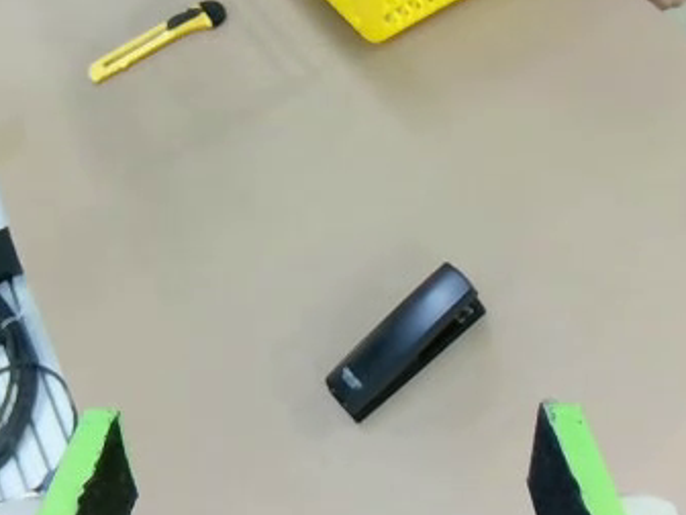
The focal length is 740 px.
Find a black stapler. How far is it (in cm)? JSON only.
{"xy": [407, 340], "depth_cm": 45.8}
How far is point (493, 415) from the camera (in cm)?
46.9
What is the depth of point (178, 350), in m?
0.535
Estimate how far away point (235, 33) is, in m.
0.687
